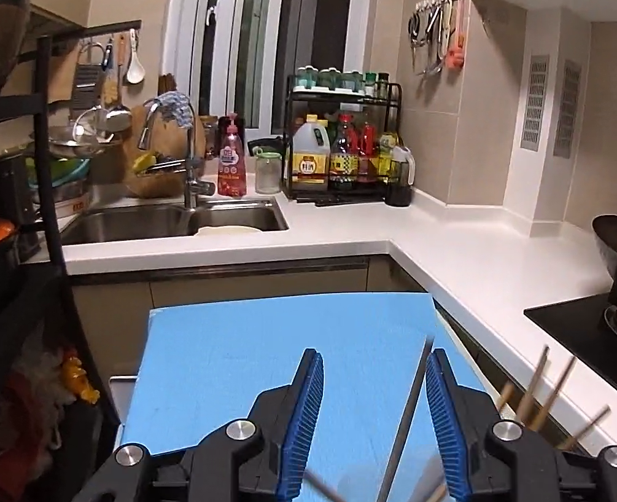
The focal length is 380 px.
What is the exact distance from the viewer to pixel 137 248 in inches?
33.11

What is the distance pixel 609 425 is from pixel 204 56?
1.567 m

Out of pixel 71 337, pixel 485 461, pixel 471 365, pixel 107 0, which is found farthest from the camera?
pixel 107 0

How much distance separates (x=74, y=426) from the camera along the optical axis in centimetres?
74.4

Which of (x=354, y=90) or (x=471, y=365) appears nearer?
(x=471, y=365)

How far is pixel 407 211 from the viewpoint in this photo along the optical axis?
117.8 centimetres

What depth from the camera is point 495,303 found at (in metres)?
0.623

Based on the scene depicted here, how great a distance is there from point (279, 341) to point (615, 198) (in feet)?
3.097

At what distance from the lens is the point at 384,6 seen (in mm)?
1222

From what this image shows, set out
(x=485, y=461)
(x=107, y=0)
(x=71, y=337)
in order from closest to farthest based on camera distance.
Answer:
(x=485, y=461) < (x=71, y=337) < (x=107, y=0)

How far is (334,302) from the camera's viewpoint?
2.300 feet

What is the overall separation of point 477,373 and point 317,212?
71.0cm

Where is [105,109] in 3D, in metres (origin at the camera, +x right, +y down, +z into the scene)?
(-0.736, -0.491, 1.136)

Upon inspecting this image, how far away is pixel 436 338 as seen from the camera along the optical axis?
59.9 cm

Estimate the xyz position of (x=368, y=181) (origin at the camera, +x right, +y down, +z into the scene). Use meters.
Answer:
(0.205, -0.244, 1.300)

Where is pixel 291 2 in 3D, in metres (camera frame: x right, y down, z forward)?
(-0.107, -0.956, 1.242)

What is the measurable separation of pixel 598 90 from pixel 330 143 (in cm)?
88.0

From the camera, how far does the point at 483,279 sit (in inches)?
28.11

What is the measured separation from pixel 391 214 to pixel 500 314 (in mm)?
602

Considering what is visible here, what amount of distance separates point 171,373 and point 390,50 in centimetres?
132.1

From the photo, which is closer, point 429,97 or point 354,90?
point 429,97

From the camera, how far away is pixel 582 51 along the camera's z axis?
77.4 cm

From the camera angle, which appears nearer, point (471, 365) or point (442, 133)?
point (471, 365)
